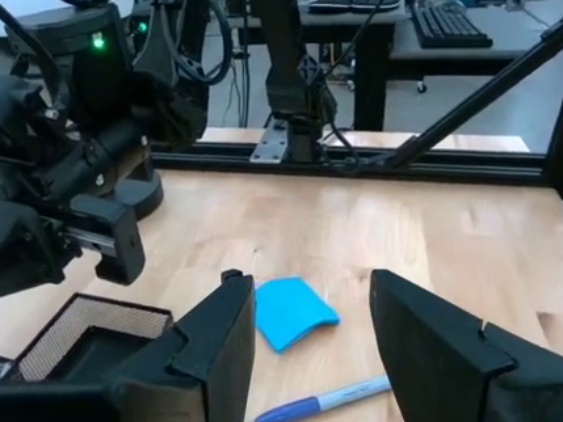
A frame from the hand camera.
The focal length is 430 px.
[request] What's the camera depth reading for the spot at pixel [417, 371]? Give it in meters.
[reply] Approximately 0.080 m.
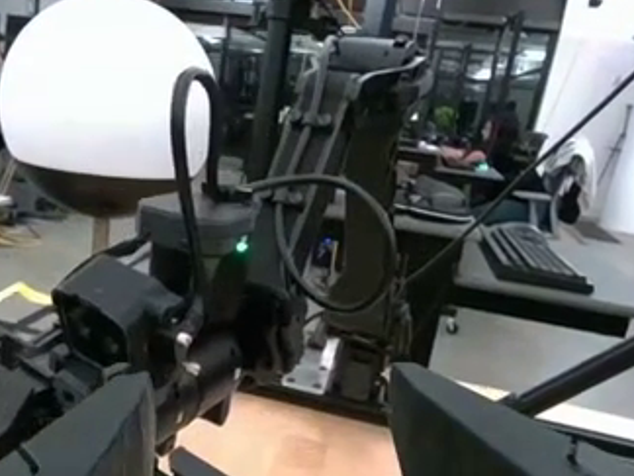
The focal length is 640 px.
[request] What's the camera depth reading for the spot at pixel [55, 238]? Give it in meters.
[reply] Approximately 4.442 m.
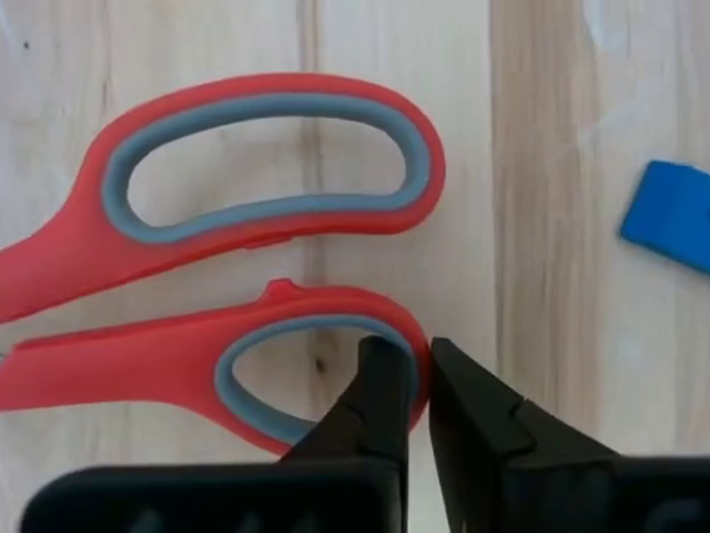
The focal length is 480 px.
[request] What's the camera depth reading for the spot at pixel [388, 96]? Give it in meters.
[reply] Approximately 0.107 m.
